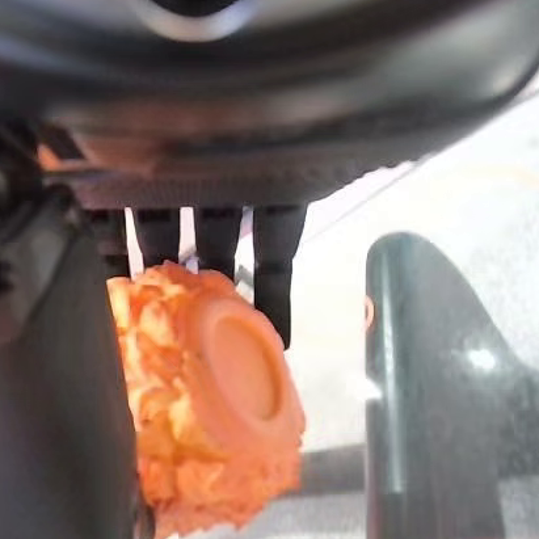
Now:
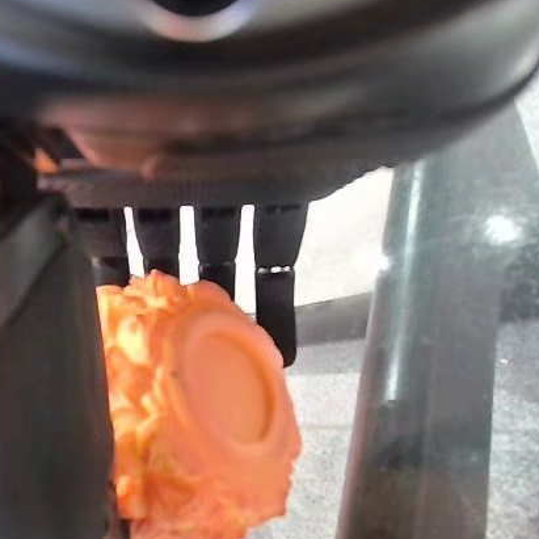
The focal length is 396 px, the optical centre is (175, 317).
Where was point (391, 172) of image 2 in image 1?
[362, 351]
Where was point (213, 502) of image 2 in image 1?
moved
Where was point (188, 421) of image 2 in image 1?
moved
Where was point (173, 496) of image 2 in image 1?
moved
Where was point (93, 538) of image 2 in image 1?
on the gripper
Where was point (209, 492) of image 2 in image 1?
moved
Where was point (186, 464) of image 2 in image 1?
moved
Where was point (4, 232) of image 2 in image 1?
on the gripper
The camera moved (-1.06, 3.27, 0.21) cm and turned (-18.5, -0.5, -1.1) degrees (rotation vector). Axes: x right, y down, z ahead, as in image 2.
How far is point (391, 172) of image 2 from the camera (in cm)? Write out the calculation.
Match in image 1: (362, 351)
Lens distortion: small
Without the rotation = (362, 351) rotated by (18.5, 0.5, 1.1) degrees = (371, 225)
Disparity in y = 225 - 172 = 53 px
Pixels from centre = 225 - 317 = -92 px
Depth = (focal length * move down - pixels from centre * move ahead) / disparity = (396 * 3.27 - (-92) * 0.21) / 53 = (1294.92 - (-19.32)) / 53 = 1314.24 / 53 = 24.8 cm
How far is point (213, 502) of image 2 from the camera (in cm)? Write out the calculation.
Match in image 1: it moved, so can't triangulate
Depth ~ 9.5 cm
